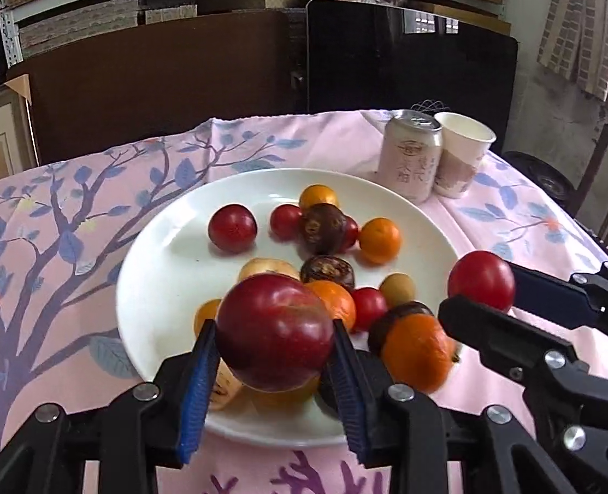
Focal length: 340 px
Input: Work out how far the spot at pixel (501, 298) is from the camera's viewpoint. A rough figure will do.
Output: about 11 cm
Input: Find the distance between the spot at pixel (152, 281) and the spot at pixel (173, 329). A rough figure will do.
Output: about 4 cm
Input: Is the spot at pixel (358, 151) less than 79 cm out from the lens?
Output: yep
